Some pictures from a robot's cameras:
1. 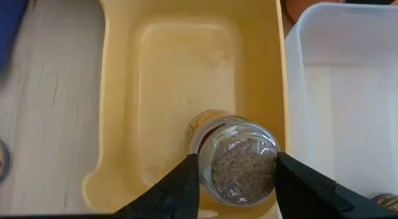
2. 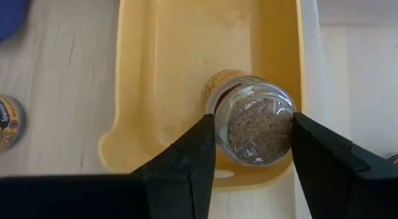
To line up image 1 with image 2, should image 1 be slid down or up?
up
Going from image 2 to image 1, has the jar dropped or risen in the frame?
dropped
